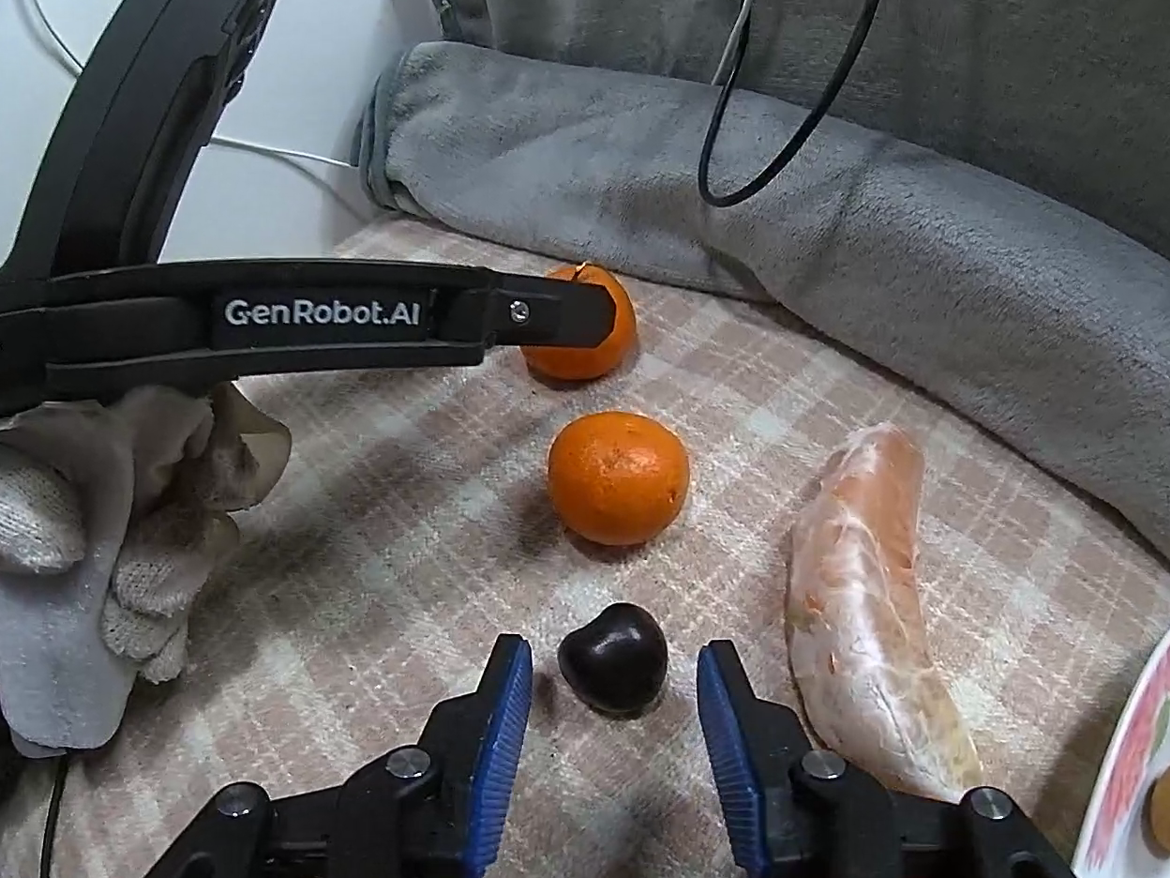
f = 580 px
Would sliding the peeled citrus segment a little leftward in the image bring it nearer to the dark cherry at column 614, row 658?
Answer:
Yes
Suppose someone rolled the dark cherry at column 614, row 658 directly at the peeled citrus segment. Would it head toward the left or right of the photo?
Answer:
Right
